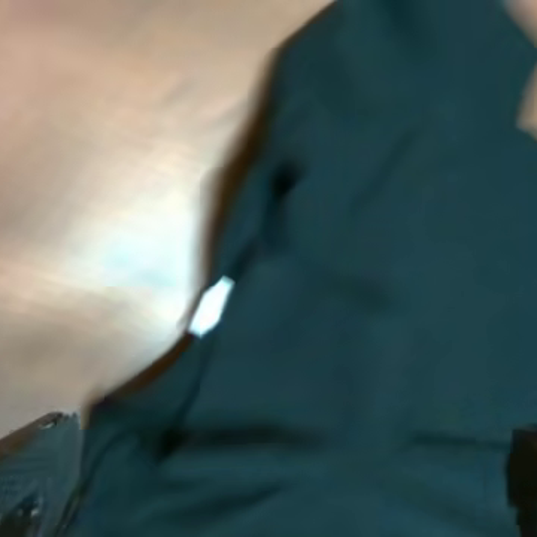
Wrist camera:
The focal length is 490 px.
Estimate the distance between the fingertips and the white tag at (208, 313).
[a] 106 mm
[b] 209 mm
[b] 209 mm
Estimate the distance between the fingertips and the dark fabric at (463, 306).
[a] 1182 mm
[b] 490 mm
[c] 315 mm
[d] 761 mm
[c] 315 mm
